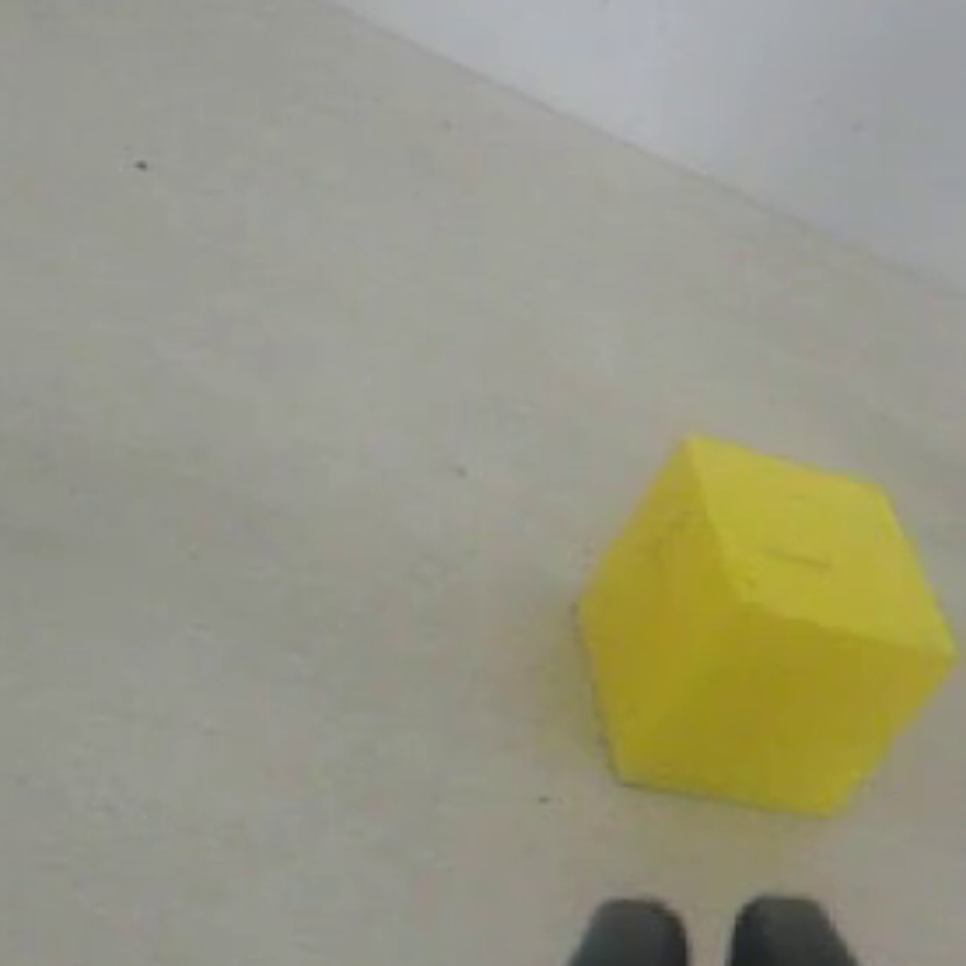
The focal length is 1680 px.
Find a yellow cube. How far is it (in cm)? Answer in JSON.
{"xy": [761, 628], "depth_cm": 36.5}
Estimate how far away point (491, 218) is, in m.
0.57
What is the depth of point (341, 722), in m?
0.37
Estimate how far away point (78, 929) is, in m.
0.30
